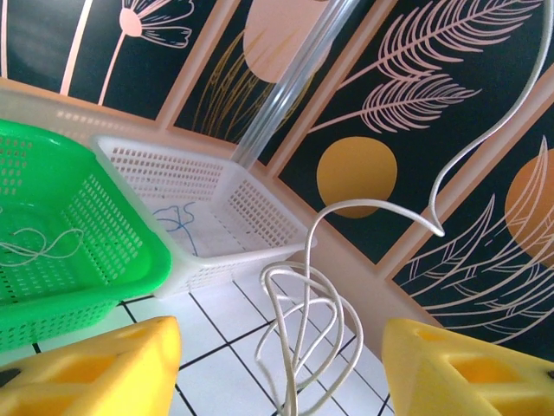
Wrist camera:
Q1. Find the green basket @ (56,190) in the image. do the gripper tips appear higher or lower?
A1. Lower

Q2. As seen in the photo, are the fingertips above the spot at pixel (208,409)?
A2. Yes

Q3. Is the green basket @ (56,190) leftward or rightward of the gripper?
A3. Left

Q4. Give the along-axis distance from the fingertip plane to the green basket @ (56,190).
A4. Around 12.7 in

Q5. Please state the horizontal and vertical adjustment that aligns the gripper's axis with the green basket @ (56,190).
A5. Left 10.9 in, then down 3.7 in

